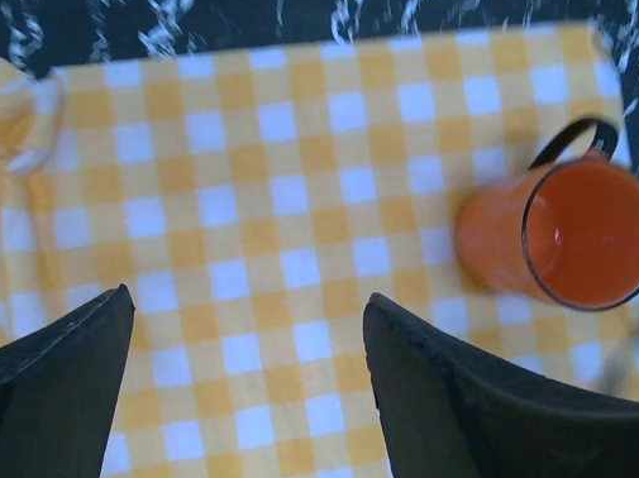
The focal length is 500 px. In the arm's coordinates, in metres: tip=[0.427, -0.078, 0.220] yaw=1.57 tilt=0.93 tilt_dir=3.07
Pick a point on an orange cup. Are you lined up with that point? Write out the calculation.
Orange cup: pixel (563, 243)
Where the gripper would land if lowered straight down: (220, 281)
Offset right in the picture ≈ 0.245 m
Offset up in the picture ≈ 0.028 m
Picture right, in the arm's axes = (cos(yaw), sin(yaw)) = (cos(1.57), sin(1.57)) = (0.001, 1.000)
Picture up, in the arm's axes = (-sin(yaw), cos(yaw)) = (-1.000, 0.001)
Move = offset right * picture right + offset up * picture up = 0.245 * (0.001, 1.000) + 0.028 * (-1.000, 0.001) = (-0.028, 0.245) m
Goal = tip + move = (0.427, -0.078) + (-0.028, 0.245) = (0.399, 0.167) m
Distance to move = sqrt((-0.028)^2 + 0.245^2) = 0.247 m
Lined up (within 0.02 m)? 0.247 >= 0.02, so no
